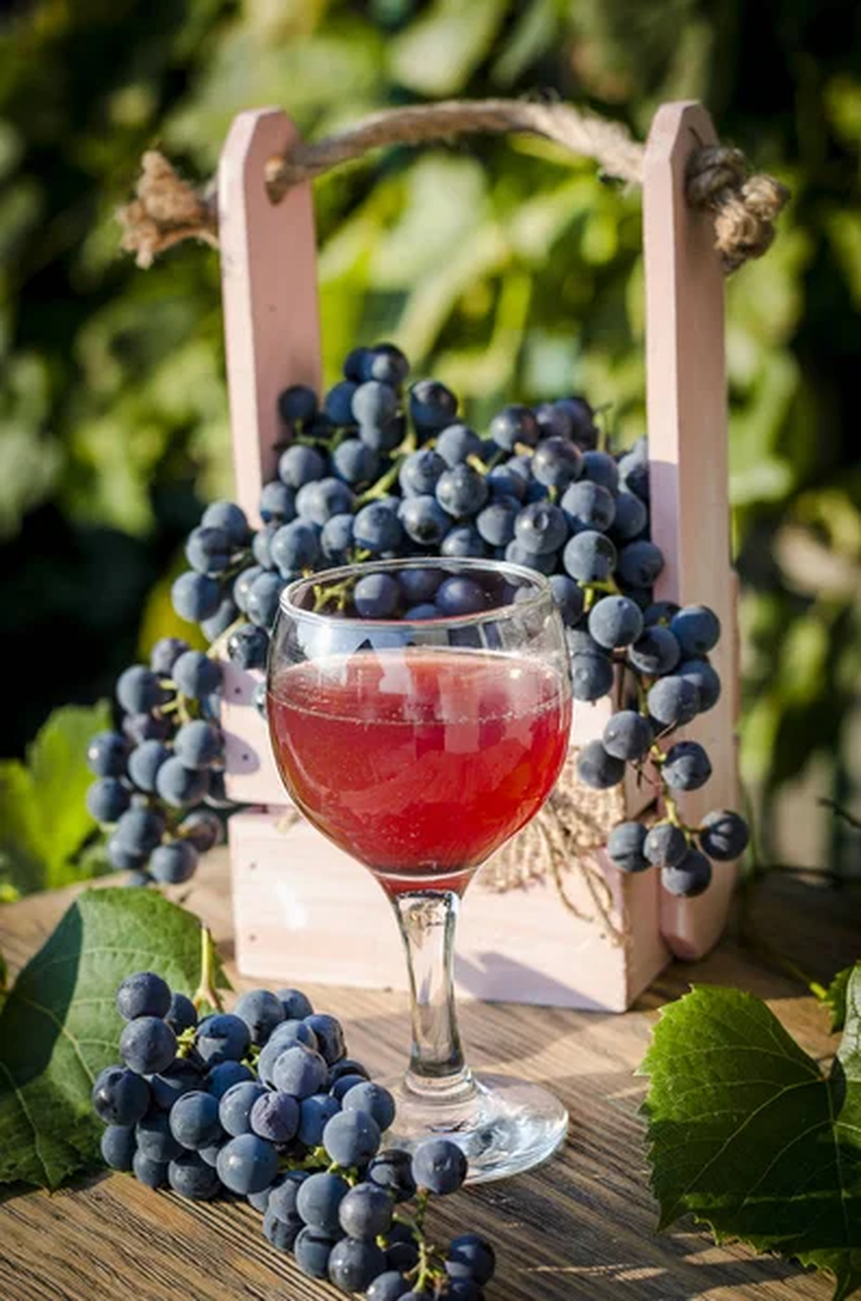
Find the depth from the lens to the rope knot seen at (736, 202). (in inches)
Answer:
Around 28.0 in.
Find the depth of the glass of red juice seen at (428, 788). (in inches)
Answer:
Around 24.7 in.
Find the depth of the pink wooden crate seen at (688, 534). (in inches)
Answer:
Around 28.6 in.
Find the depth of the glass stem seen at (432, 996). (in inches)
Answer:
Around 26.0 in.
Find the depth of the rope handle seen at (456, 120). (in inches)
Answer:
Around 30.5 in.
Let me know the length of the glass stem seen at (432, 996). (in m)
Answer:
Around 0.055 m.
